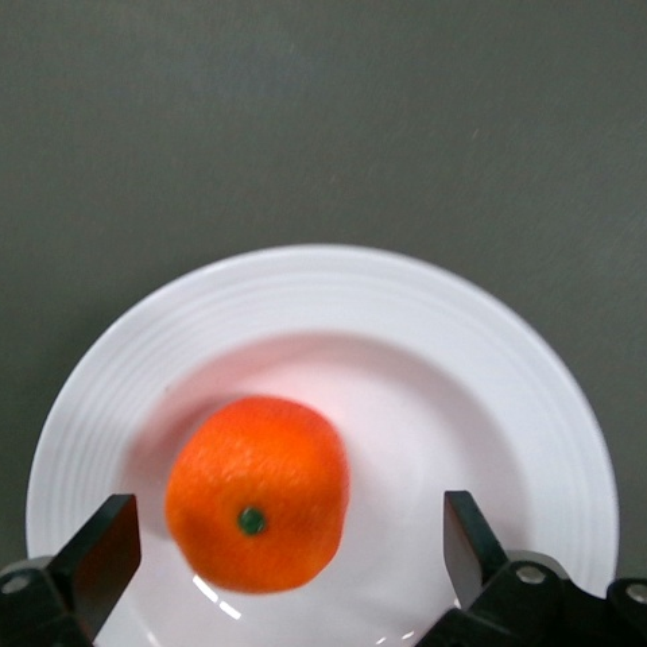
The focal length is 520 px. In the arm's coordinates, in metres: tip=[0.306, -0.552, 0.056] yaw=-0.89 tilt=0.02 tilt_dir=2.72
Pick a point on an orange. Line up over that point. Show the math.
Orange: at (258, 488)
Where the gripper would land: (295, 518)
Offset right in the image ≈ -0.012 m
Offset up in the image ≈ 0.010 m
Image right, in the arm's axes = (cos(yaw), sin(yaw)) = (cos(-0.89), sin(-0.89)) = (0.629, -0.777)
Image up, in the arm's axes = (-sin(yaw), cos(yaw)) = (0.777, 0.629)
Move = offset right × image right + offset up × image up = -0.012 × (0.629, -0.777) + 0.010 × (0.777, 0.629) = (0.000, 0.016) m
Target = tip + move = (0.306, -0.552) + (0.000, 0.016) = (0.306, -0.536) m
Distance to move = √(0.000² + 0.016²) = 0.016 m
Lined up before the move (within 0.02 m)? 0.016 < 0.02, so yes
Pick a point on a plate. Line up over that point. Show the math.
Plate: at (446, 396)
Where the gripper would land: (295, 518)
Offset right in the image ≈ 0.056 m
Offset up in the image ≈ 0.032 m
Image right, in the arm's axes = (cos(yaw), sin(yaw)) = (cos(-0.89), sin(-0.89)) = (0.629, -0.777)
Image up, in the arm's axes = (-sin(yaw), cos(yaw)) = (0.777, 0.629)
Move = offset right × image right + offset up × image up = 0.056 × (0.629, -0.777) + 0.032 × (0.777, 0.629) = (0.060, -0.023) m
Target = tip + move = (0.306, -0.552) + (0.060, -0.023) = (0.366, -0.575) m
Distance to move = √(0.060² + (-0.023)²) = 0.064 m
Lined up before the move (within 0.02 m)? 0.064 ≥ 0.02, so no
